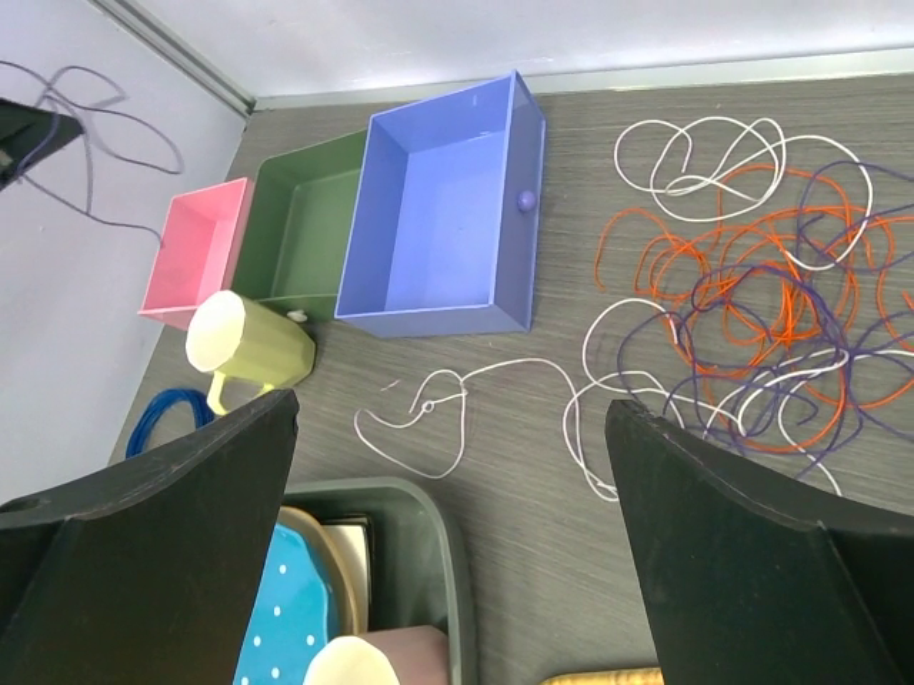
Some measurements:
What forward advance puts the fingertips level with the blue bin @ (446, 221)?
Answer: Still 382 millimetres.
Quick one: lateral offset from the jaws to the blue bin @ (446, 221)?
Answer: Around 12 millimetres to the left.
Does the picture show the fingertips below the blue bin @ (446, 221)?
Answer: Yes.
